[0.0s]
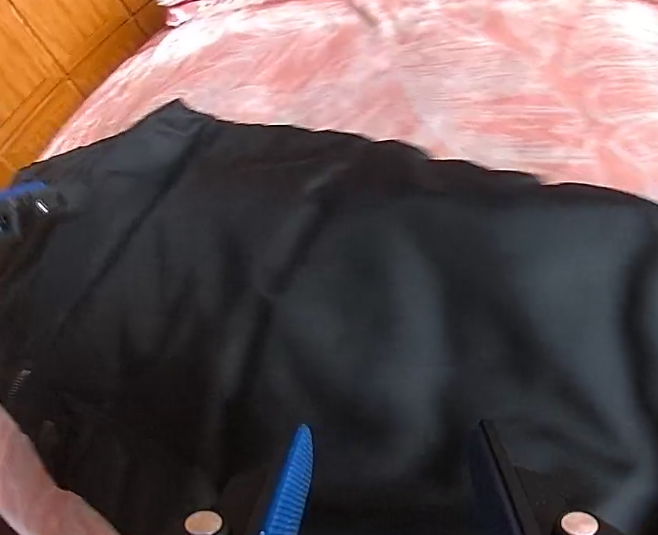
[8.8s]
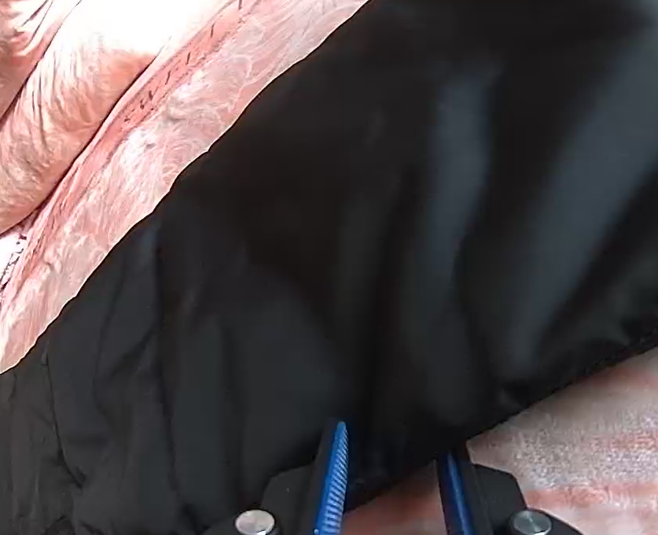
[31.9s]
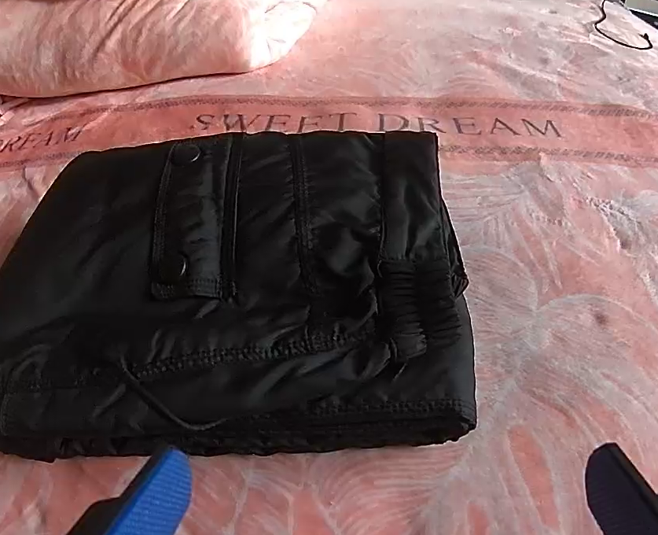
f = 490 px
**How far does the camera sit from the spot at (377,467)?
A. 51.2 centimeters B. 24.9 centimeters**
B

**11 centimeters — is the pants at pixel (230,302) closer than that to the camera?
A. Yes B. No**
B

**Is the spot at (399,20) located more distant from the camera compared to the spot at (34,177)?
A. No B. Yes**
B

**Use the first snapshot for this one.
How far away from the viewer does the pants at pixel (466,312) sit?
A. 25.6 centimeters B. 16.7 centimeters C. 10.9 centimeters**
B

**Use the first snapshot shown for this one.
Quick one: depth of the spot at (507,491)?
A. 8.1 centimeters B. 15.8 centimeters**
A

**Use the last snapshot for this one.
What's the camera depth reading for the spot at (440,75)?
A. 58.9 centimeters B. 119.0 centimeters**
A

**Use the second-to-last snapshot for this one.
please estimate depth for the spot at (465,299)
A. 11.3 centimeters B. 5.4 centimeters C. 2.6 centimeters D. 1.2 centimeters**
A

